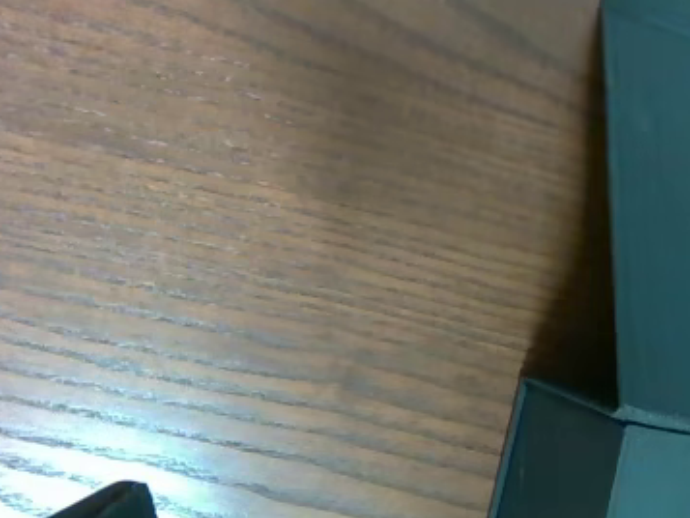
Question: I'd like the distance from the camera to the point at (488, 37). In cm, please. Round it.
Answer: approx. 26 centimeters

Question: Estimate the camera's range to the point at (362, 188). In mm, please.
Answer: approx. 255 millimeters

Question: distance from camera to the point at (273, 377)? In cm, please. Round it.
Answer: approx. 25 centimeters

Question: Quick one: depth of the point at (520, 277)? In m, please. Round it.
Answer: approx. 0.26 meters

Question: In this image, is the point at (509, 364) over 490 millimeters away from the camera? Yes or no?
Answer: no

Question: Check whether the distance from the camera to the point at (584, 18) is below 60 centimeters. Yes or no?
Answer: yes

